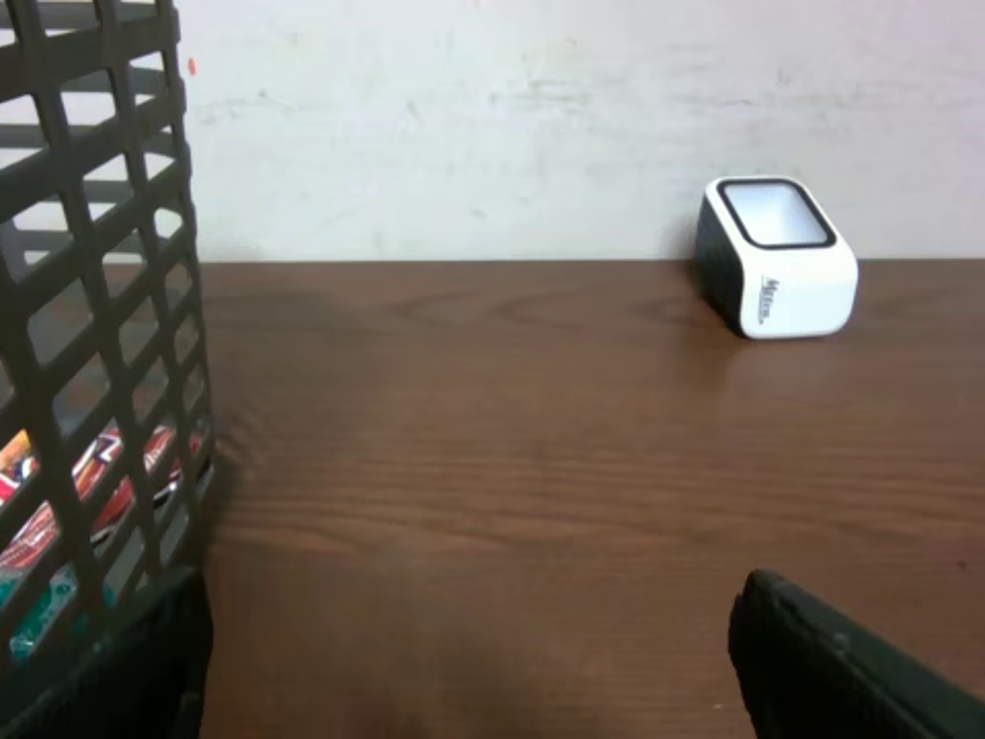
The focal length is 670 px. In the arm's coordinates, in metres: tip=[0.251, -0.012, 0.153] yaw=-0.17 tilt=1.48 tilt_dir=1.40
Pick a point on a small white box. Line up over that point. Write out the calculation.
Small white box: at (780, 255)
Going straight down, the gripper lands: below the picture
Gap right in the picture ≈ 0.219 m
Gap up in the picture ≈ 0.372 m
Picture right, in the arm's axes = (cos(yaw), sin(yaw)) = (cos(-0.17), sin(-0.17)) = (0.986, -0.169)
Picture up, in the arm's axes = (-sin(yaw), cos(yaw)) = (0.169, 0.986)
Move = gap right · picture right + gap up · picture up = 0.219 · (0.986, -0.169) + 0.372 · (0.169, 0.986) = (0.279, 0.330) m
Goal = tip + move = (0.251, -0.012) + (0.279, 0.330) = (0.530, 0.318) m
Distance to move = √(0.279² + 0.330²) = 0.432 m
Lined up before the move (within 0.02 m)? 0.432 ≥ 0.02, so no
